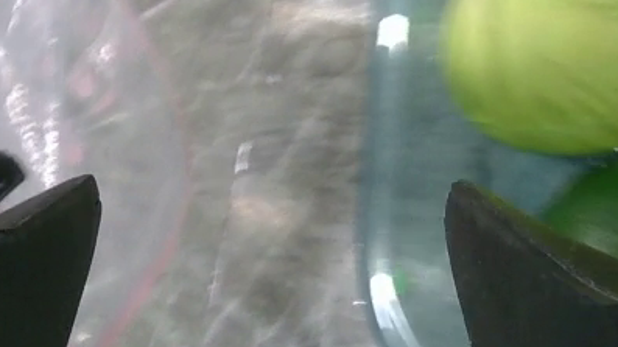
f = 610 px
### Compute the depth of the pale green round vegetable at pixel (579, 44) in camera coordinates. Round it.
0.21 metres

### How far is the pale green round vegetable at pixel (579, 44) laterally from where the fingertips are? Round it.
0.10 metres to the right

